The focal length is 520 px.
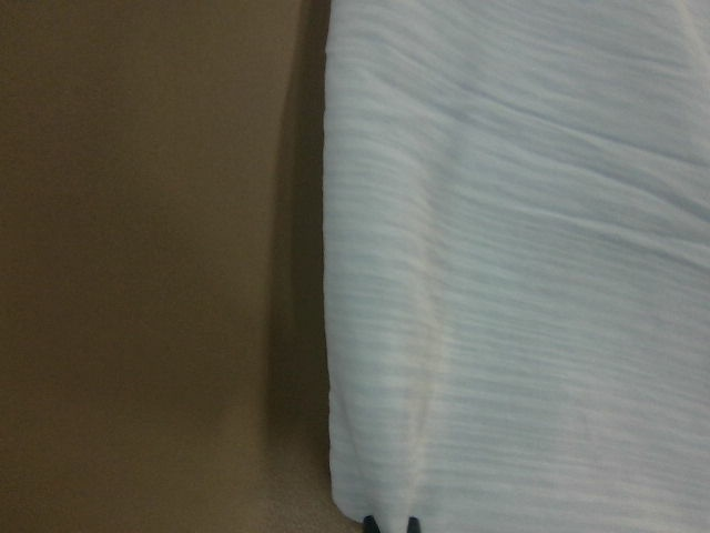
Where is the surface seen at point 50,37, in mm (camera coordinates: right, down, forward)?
(-83, -64, 140)

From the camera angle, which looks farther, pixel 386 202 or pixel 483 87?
pixel 483 87

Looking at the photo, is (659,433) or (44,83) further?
(659,433)

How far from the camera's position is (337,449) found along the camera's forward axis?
0.14 m

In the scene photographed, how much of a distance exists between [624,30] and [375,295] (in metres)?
0.13

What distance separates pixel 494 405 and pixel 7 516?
0.14 meters

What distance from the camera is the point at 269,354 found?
0.501 feet

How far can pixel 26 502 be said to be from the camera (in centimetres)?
13.9

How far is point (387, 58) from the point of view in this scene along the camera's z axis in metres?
0.15

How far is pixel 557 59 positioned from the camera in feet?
0.56

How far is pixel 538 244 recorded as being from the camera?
0.16 metres

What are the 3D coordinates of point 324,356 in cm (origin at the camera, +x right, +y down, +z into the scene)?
(-0.9, 2.6, 15.4)

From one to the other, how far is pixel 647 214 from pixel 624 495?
0.09m

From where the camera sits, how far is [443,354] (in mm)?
150

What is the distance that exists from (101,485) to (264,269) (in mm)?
76

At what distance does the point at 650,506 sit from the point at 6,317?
196mm

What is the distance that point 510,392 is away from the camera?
0.15 meters

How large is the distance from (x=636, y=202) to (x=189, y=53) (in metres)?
0.15

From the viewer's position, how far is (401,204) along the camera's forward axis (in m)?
0.14

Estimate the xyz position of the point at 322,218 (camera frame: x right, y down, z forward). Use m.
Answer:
(-0.010, -0.015, 0.154)
